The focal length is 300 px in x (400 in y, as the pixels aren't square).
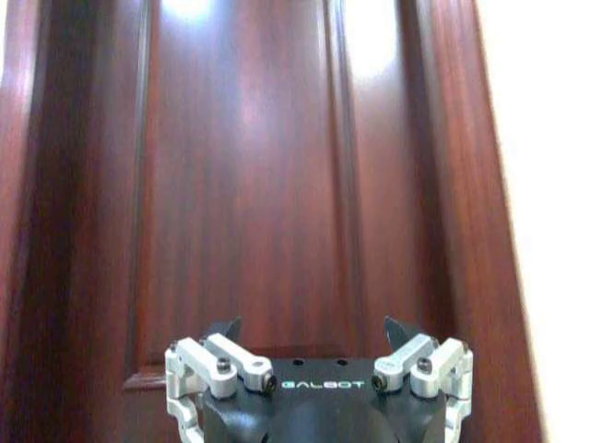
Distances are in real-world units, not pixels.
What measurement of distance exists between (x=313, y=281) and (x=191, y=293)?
187 millimetres

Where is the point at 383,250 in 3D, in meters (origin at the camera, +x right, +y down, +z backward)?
(0.126, 0.029, -0.436)

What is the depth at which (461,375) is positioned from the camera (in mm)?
154

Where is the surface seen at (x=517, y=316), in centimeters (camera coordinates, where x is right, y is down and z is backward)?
(24.1, 7.6, -32.5)

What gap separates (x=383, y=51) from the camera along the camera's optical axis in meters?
0.48

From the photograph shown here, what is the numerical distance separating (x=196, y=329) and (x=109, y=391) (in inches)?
5.74

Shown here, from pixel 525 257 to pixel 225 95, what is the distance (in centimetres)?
46.1

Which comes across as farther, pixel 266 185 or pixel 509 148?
pixel 266 185

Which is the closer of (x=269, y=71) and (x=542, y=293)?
(x=542, y=293)

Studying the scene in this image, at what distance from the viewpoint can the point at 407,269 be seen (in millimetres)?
427

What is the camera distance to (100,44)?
551mm

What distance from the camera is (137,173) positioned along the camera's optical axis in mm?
492

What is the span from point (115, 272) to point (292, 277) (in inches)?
10.99

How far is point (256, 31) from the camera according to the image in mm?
521

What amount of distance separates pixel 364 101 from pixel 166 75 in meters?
0.34

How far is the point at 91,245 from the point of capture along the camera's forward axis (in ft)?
1.57

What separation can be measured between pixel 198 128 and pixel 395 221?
1.102 feet

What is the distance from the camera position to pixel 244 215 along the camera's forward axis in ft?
1.54

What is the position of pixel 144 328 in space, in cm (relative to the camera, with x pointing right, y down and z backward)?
(-23.4, 12.0, -45.5)

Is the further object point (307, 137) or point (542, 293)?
point (307, 137)

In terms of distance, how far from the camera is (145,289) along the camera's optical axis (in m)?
0.46
